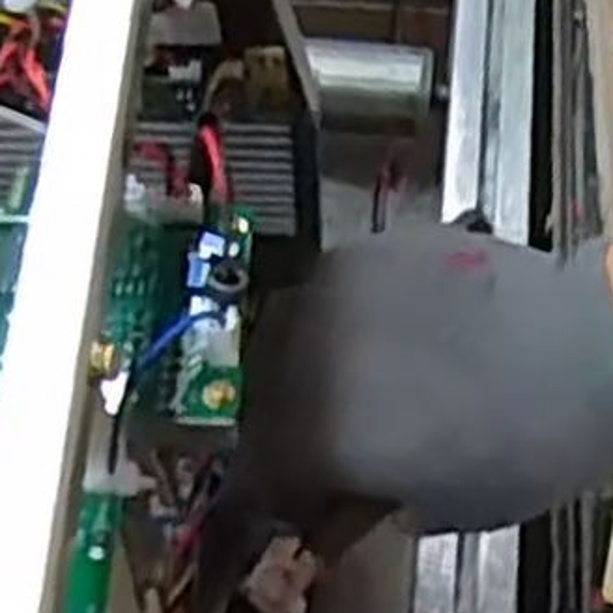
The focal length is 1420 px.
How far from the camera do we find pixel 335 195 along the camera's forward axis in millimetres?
1405

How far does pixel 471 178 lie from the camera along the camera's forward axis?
64.6cm

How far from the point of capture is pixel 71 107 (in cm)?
31.2

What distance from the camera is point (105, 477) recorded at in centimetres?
31.1

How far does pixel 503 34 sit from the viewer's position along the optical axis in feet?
2.389

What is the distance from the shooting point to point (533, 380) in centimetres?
41.1

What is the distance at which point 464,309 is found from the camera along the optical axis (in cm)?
42.0

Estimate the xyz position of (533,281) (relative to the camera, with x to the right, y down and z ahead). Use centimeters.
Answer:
(6.8, -0.8, 42.5)

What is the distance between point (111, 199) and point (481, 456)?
0.161 metres

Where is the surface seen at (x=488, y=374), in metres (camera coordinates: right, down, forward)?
(0.052, 0.019, 0.411)

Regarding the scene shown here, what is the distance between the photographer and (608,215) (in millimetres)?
620

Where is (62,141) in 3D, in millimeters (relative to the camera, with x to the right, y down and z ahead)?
(-53, -36, 308)

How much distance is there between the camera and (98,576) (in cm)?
30.5

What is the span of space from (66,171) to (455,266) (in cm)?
15.8
